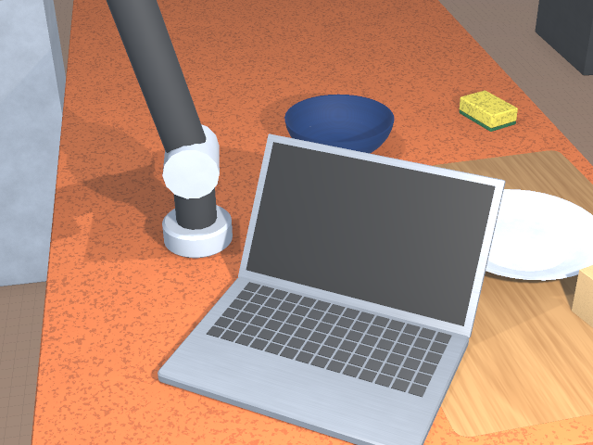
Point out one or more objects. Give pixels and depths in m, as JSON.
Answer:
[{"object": "plate", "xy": [540, 237], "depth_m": 1.238}, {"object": "sponge", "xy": [487, 110], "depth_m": 1.514}, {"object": "laptop", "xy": [347, 294], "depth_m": 1.106}, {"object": "bowl", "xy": [341, 121], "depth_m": 1.513}]

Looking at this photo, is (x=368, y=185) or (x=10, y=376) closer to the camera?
(x=368, y=185)

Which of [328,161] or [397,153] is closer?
[328,161]

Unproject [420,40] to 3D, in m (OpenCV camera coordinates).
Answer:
(0.254, -0.374, 1.868)

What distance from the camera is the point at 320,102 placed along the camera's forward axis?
1.509 metres

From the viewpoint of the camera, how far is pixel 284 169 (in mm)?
1141

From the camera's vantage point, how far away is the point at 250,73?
1735 mm

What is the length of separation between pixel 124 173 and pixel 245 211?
0.739ft

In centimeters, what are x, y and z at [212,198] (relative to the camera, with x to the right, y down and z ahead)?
(-11.1, -3.1, 120.4)

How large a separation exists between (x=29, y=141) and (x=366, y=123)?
94.0cm

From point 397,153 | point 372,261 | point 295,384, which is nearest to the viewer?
point 295,384

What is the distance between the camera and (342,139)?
1.492 meters

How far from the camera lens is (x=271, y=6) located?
2057 millimetres

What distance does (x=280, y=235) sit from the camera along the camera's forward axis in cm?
114.0

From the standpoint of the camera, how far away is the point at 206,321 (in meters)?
1.083

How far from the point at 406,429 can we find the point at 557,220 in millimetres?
471

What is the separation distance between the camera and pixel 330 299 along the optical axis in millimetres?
1114

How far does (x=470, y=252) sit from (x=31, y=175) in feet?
4.491
